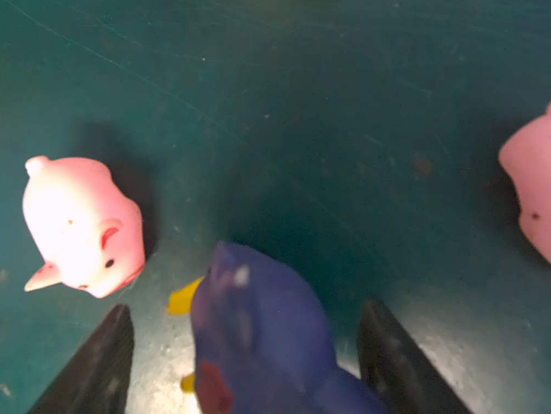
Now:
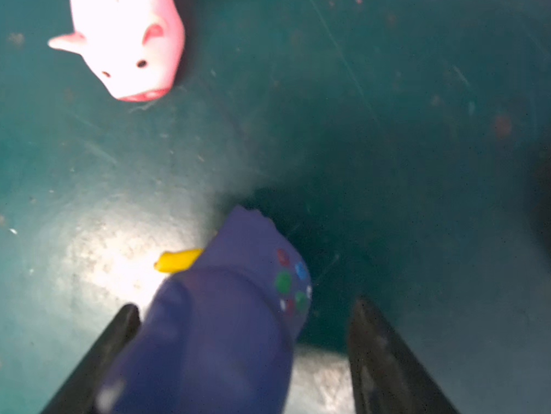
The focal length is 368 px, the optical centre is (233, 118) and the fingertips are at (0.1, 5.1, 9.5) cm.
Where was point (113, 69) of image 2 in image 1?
[88, 280]
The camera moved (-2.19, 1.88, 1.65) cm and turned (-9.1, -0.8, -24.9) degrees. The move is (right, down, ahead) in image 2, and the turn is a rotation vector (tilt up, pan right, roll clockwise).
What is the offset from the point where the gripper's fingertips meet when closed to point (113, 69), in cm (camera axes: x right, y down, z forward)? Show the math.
In image 1: (88, 280)
Lens distortion: small, but non-square pixels can throw off triangulation
Depth by eye ≈ 10.4 cm
Right of the camera = (x − centre x) × depth ÷ focal length = (113 − 233) × 10.4 ÷ 368 = -3.4 cm
Down from the camera = (y − centre y) × depth ÷ focal length = (69 − 118) × 10.4 ÷ 368 = -1.4 cm
Offset = (right, down, depth) − fingertips = (-3.4, -1.4, 10.4) − (0.1, 5.1, 9.5) = (-3.5, -6.5, 0.9) cm
Would closing now pinch that exact spot? no
